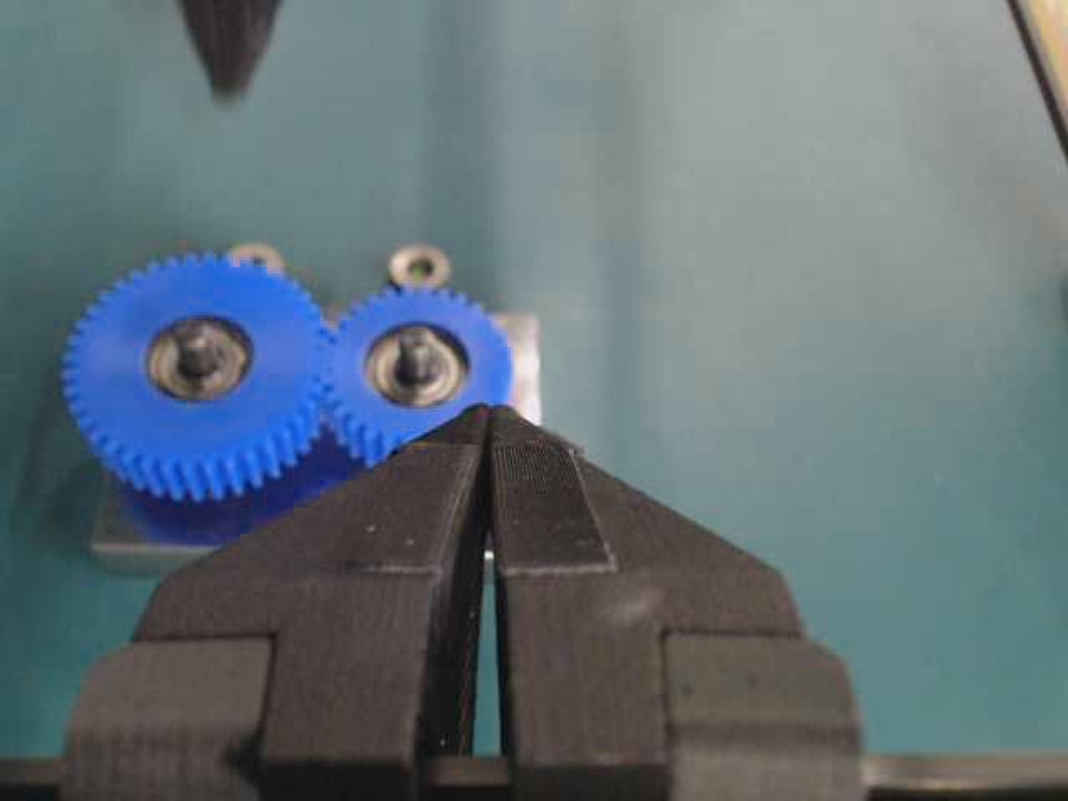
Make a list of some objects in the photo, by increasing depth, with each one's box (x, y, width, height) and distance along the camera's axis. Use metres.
- blue plastic gear: [63, 254, 267, 247]; 0.328 m
- blue plastic gear: [325, 289, 187, 178]; 0.337 m
- metal base plate: [90, 314, 452, 262]; 0.356 m
- small metal nut: [227, 244, 58, 31]; 0.449 m
- small metal nut: [389, 244, 63, 45]; 0.451 m

